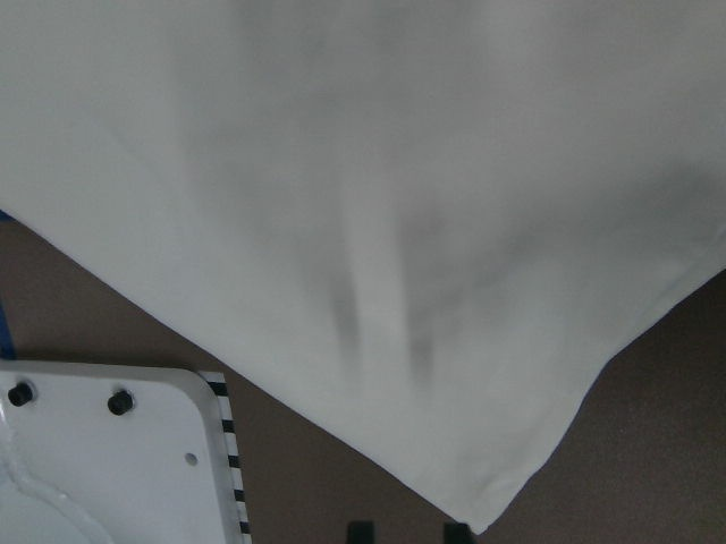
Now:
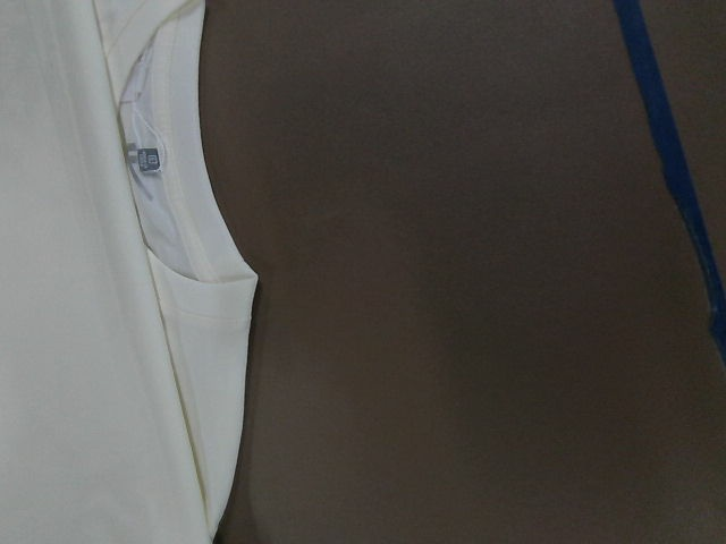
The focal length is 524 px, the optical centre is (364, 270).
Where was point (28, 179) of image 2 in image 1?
out of view
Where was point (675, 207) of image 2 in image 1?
out of view
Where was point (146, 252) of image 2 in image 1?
out of view
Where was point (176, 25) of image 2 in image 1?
out of view
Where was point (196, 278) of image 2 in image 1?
out of view
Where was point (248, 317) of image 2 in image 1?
out of view
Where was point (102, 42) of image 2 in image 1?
out of view
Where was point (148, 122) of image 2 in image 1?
out of view
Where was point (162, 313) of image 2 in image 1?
out of view
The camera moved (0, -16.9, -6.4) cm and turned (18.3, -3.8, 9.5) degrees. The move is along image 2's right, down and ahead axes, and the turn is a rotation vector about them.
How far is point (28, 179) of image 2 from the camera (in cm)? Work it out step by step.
In image 1: out of view, so can't triangulate
Depth by eye: about 33.0 cm
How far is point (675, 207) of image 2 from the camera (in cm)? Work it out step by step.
In image 1: out of view, so can't triangulate
Depth by eye: about 22.8 cm
